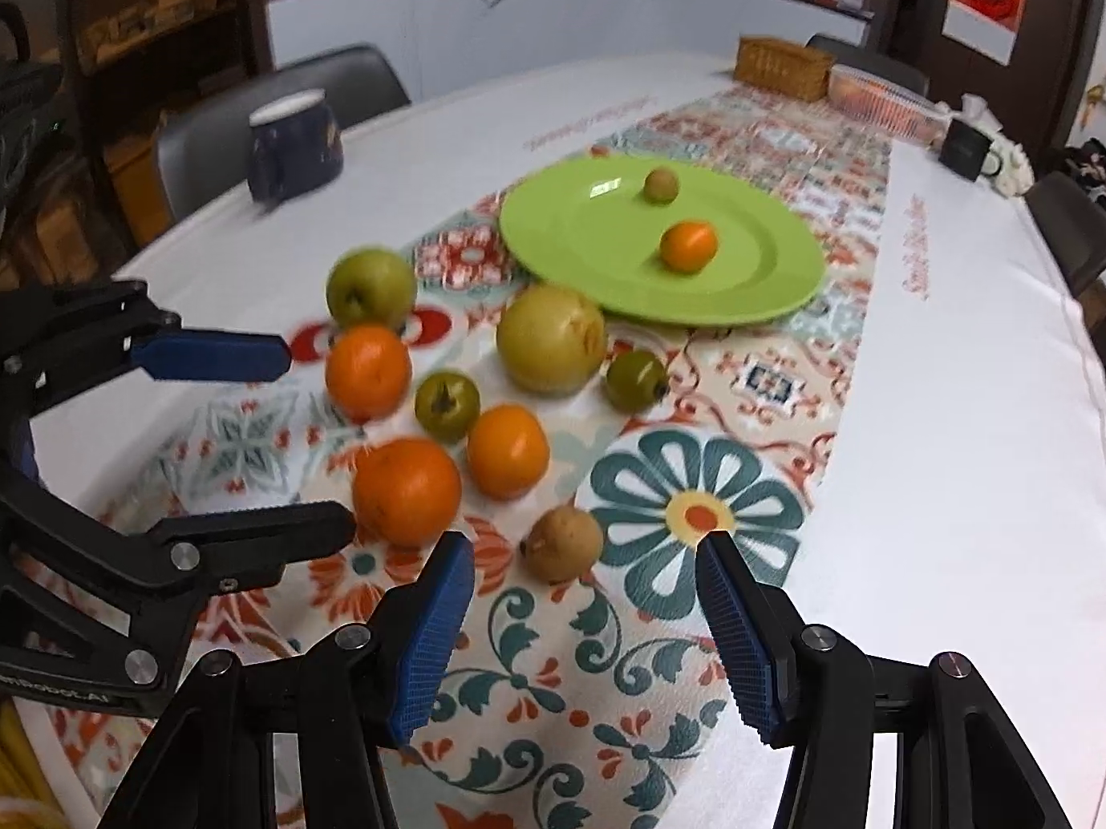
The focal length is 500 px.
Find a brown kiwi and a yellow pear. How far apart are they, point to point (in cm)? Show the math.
Brown kiwi: pixel (564, 543), depth ≈ 16.1 cm
Yellow pear: pixel (550, 338), depth ≈ 19.9 cm
Offset in the image plane ≈ 7.3 cm
Depth offset = 19.9 - 16.1 = 3.8 cm
Total distance = sqrt(offset in the image plane^2 + depth offset^2) = sqrt(7.3^2 + 3.8^2) = 8.2 cm
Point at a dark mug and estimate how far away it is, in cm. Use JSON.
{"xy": [295, 146], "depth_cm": 33.3}
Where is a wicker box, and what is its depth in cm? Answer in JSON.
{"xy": [784, 67], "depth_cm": 67.8}
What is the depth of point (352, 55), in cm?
49.6
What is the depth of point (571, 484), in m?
0.20
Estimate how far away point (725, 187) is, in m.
0.36
